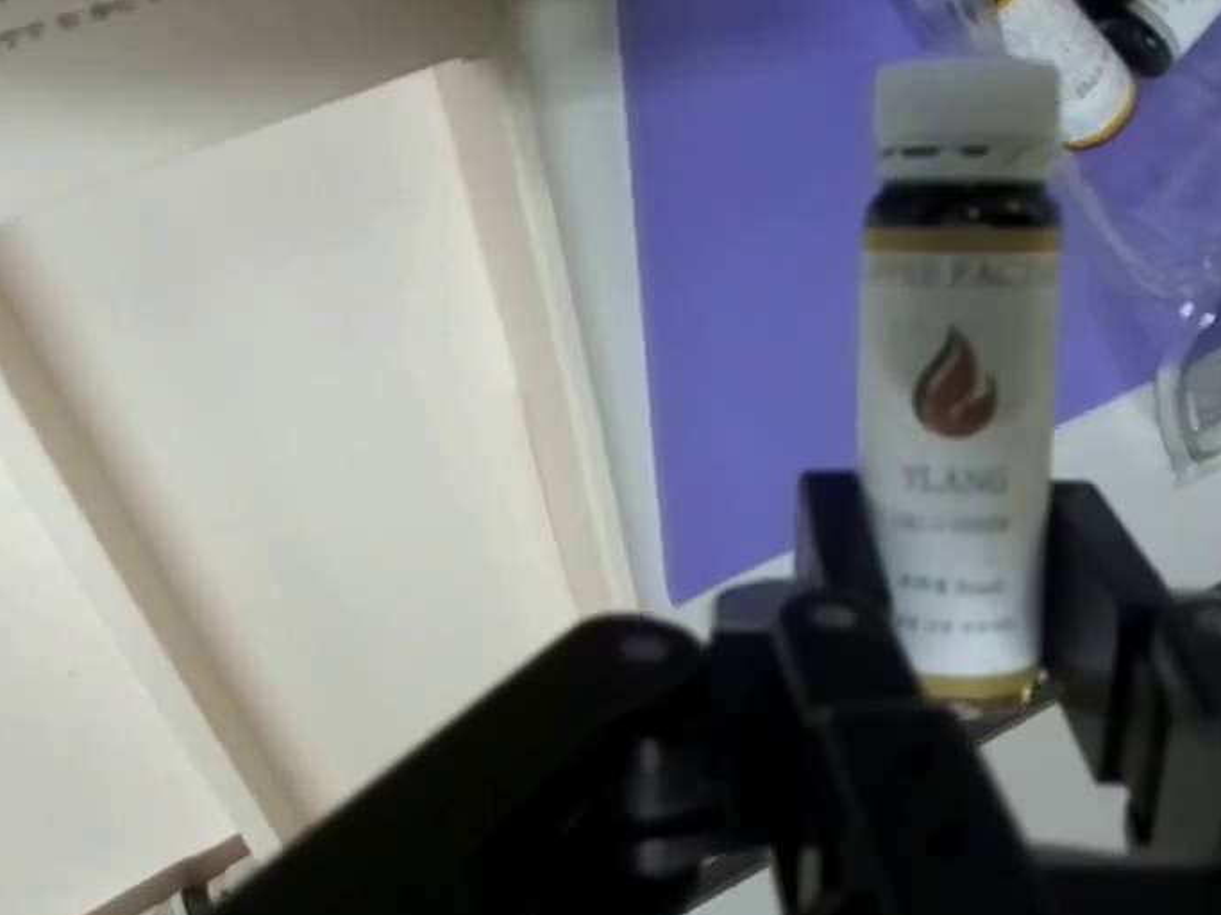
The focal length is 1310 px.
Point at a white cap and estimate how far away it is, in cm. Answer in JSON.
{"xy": [969, 111], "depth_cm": 15.4}
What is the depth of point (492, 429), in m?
0.285
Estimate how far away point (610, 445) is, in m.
0.310
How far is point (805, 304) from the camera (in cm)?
32.1
